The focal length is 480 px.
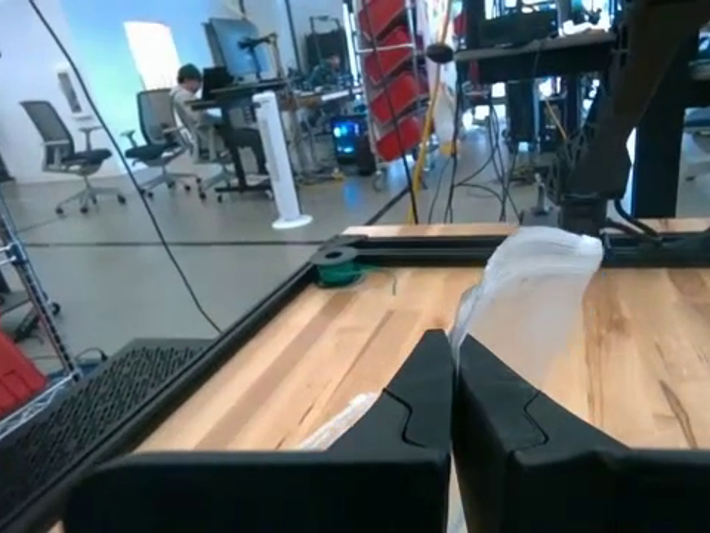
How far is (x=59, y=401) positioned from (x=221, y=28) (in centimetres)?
372.4

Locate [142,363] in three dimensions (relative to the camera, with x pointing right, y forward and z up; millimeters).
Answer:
(-364, 866, -168)

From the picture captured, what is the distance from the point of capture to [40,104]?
456.6 centimetres

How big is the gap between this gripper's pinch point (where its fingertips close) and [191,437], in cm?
37.3

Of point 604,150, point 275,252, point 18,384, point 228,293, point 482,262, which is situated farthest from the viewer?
point 275,252

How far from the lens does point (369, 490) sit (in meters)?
0.035

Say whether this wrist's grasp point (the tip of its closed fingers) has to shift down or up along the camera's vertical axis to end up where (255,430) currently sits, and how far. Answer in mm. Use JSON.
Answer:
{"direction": "down", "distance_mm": 119}

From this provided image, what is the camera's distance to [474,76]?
956 millimetres

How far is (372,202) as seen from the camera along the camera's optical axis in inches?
151.02

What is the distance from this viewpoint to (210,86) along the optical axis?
3.911 meters

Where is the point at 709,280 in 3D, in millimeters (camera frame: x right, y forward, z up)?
(399, 497, -16)

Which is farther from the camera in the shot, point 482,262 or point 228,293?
point 228,293

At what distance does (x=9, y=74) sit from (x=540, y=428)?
5.932 metres

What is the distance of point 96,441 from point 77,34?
5151 millimetres

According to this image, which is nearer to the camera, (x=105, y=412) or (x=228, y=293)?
(x=105, y=412)

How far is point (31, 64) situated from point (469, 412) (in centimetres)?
576.9

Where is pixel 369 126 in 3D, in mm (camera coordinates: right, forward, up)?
(122, 3837, 1112)

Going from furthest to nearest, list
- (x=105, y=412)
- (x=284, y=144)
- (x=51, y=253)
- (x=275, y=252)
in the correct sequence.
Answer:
(x=51, y=253), (x=284, y=144), (x=275, y=252), (x=105, y=412)

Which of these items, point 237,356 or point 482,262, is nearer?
point 237,356

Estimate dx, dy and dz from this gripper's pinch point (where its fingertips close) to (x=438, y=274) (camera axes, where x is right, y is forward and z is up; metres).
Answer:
(0.092, 0.529, 0.009)

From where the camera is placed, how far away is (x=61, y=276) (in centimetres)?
337.9

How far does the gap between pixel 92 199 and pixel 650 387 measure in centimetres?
529.5

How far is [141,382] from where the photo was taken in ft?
2.644

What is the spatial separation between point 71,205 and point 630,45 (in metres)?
5.459

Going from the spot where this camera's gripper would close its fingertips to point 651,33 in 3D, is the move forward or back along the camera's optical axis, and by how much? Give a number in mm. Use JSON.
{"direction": "forward", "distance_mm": 246}

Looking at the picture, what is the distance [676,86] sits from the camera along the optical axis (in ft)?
2.507

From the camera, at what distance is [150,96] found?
174.41 inches
